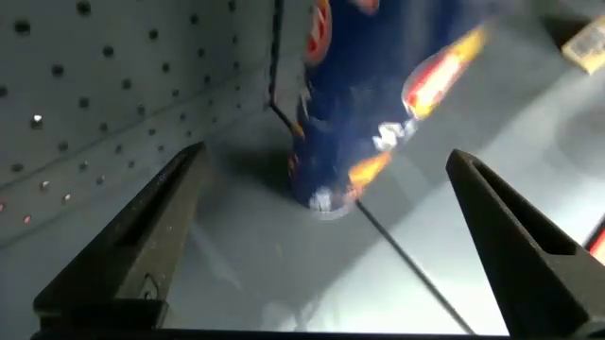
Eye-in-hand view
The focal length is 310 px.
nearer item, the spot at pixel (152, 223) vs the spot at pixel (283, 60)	the spot at pixel (152, 223)
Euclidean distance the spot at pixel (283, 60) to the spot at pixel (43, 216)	0.21 m
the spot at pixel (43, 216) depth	0.21 m
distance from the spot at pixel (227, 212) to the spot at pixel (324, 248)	0.08 m
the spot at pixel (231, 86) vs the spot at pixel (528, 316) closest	the spot at pixel (528, 316)
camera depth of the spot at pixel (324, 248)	0.23 m
